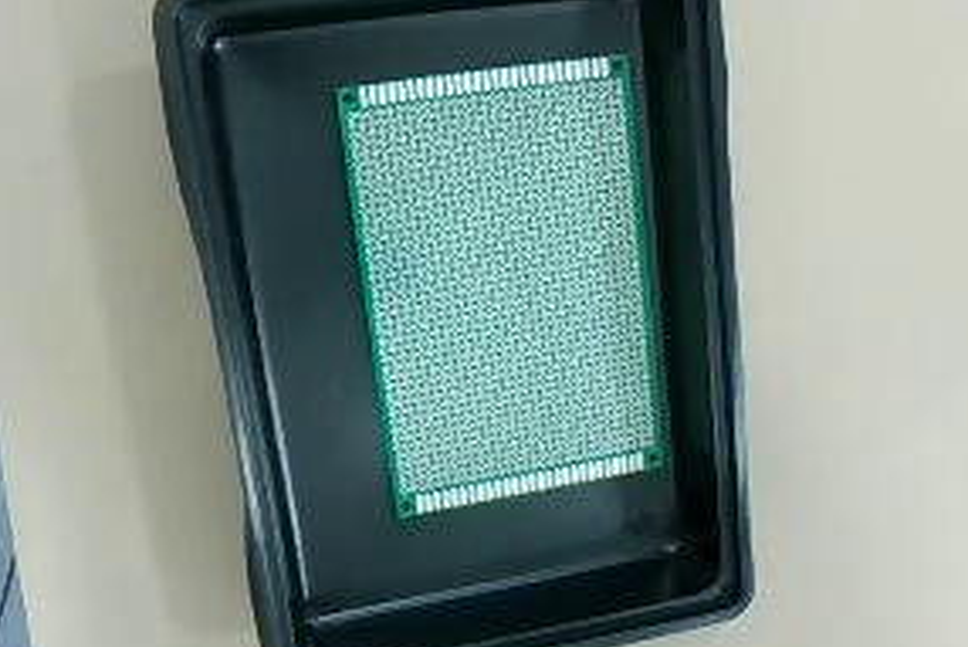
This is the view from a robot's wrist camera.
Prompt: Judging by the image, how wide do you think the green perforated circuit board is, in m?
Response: 0.080 m

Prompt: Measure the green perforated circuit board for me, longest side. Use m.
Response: 0.118 m

